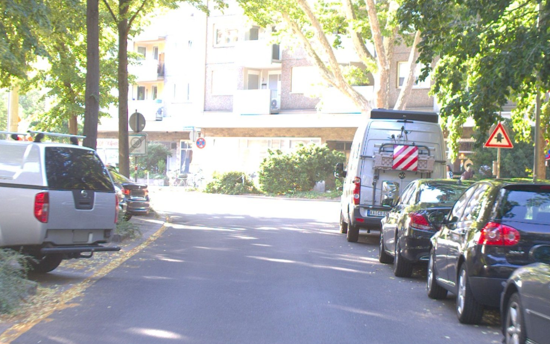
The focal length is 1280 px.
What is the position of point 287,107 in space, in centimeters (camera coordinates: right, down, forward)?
(69, -366, 7301)

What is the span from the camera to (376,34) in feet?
194

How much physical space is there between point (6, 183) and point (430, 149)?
11.6 metres

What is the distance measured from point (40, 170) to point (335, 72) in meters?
41.2

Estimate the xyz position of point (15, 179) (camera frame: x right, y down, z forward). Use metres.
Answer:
(-3.27, 0.09, 16.09)

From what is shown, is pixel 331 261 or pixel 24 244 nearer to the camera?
pixel 24 244

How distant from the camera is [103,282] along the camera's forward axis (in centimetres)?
1654

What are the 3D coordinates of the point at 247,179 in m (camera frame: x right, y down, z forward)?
(-1.35, 0.36, 62.28)

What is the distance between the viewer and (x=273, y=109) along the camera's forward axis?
70.9m

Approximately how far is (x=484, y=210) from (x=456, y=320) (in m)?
1.33

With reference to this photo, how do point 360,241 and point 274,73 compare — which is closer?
point 360,241

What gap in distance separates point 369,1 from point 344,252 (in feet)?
124

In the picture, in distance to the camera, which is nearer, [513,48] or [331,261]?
[331,261]

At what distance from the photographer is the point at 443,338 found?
1148cm

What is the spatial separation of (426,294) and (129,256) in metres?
6.64

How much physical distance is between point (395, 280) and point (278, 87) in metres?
56.6

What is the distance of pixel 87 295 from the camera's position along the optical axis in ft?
48.6

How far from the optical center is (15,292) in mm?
13261

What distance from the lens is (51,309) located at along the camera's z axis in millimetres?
13299

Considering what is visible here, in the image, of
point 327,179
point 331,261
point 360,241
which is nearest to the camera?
point 331,261

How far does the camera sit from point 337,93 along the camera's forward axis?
67218 millimetres

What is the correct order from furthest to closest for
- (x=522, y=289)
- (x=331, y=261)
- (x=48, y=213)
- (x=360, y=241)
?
1. (x=360, y=241)
2. (x=331, y=261)
3. (x=48, y=213)
4. (x=522, y=289)

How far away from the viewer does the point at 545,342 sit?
8.76 meters
